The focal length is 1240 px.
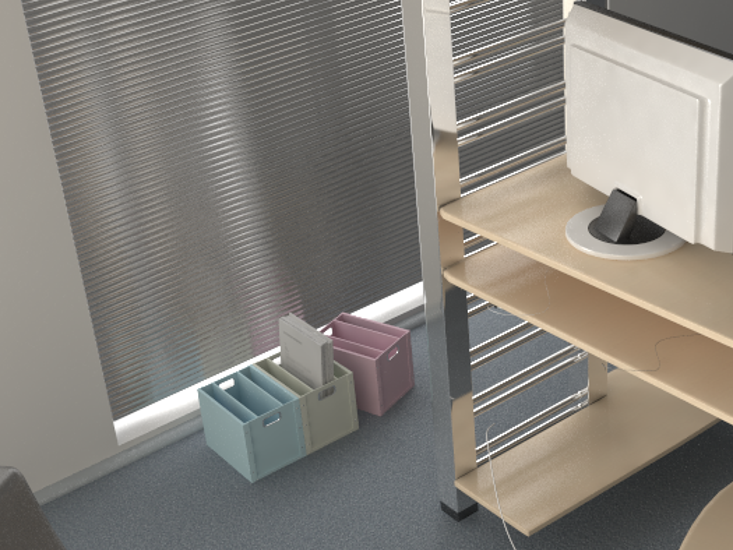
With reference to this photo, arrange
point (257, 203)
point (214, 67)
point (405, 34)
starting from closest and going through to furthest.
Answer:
point (405, 34) < point (214, 67) < point (257, 203)

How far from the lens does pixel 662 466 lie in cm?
332

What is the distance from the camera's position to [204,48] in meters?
3.34

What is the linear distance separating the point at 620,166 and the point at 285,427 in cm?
131

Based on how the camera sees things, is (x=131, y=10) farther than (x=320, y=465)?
No

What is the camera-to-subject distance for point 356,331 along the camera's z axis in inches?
146

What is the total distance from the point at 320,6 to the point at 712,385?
67.5 inches

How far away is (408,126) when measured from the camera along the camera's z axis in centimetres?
388

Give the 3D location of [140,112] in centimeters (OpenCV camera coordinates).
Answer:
(-61, -44, 328)

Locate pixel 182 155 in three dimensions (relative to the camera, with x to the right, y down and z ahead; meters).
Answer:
(-0.51, -0.33, 3.41)

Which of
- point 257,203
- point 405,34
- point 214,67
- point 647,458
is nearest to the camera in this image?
point 405,34

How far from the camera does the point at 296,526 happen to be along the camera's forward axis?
3216 millimetres

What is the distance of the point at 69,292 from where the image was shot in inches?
128

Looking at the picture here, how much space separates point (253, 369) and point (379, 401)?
14.8 inches

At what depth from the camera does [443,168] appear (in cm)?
274

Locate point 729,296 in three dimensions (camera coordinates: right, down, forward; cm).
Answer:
(66, 4, 231)

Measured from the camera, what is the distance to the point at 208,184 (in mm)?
3489

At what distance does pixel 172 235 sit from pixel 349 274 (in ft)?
2.24

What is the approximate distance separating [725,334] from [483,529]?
114 cm

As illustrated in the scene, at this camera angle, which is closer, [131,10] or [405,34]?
[405,34]

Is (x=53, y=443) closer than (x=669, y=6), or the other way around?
(x=53, y=443)

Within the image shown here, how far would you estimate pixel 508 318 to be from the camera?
4054 mm

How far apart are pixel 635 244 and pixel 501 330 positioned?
1.52 metres
